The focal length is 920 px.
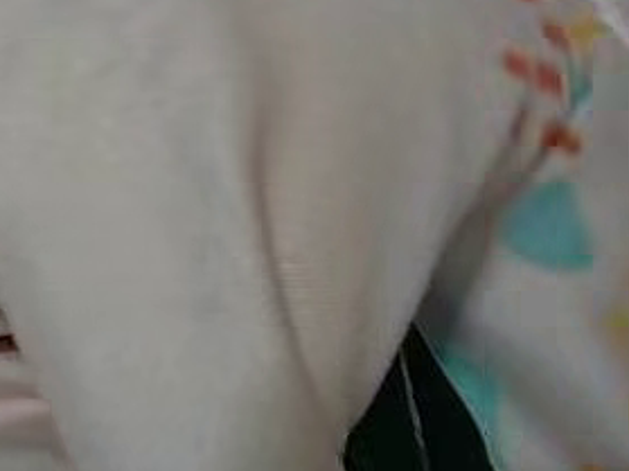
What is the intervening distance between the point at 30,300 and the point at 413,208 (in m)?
0.03

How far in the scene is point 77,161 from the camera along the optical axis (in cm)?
6.9

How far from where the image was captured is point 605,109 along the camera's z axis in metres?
0.12

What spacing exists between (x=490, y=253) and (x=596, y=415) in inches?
0.78

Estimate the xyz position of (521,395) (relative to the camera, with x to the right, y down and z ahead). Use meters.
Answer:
(0.022, 0.017, 0.104)

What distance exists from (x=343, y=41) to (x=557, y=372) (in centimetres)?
4.4

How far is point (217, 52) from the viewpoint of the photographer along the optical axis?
7.4 cm

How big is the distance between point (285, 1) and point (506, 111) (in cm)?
2.5

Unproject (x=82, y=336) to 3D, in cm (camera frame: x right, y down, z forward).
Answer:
(-1.7, 0.7, 6.5)

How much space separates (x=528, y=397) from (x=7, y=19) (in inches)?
2.63

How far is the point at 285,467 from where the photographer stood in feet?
0.21

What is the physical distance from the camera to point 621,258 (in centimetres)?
11.2

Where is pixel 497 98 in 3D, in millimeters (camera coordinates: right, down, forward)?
(18, -13, 91)

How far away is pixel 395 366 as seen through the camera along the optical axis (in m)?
0.08

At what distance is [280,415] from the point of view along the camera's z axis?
6.5 centimetres

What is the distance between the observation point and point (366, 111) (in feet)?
0.26

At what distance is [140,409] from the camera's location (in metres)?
0.06
